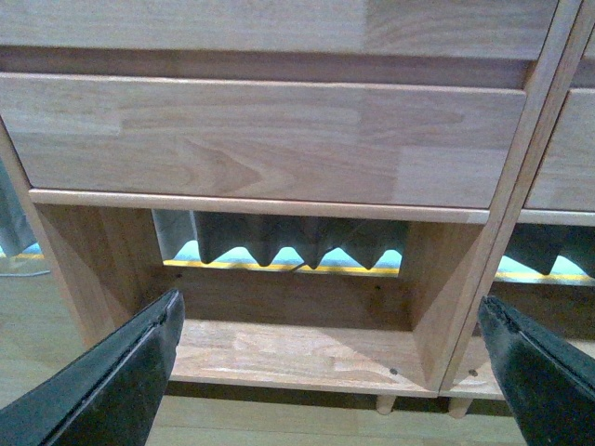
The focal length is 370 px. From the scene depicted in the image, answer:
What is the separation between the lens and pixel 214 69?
0.372m

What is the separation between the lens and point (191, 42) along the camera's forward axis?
351 millimetres

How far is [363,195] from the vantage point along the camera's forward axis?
42.7cm

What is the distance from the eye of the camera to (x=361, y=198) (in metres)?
0.429

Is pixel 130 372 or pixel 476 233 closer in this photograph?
pixel 130 372

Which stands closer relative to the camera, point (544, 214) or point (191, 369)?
point (544, 214)

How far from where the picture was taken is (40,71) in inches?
15.25

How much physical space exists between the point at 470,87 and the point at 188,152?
30.5 cm

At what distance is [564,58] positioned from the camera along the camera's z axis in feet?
1.114

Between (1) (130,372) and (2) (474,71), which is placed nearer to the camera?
(1) (130,372)

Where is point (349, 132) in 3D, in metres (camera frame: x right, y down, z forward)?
(0.054, -0.099, 0.386)

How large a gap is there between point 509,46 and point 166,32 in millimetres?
322

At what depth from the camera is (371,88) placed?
1.191 ft

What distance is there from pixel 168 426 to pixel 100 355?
0.778 m

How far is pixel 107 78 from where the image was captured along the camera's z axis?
0.376 meters

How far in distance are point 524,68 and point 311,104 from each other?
211 mm

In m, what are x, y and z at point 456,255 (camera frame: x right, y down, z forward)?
(0.220, 0.039, 0.510)
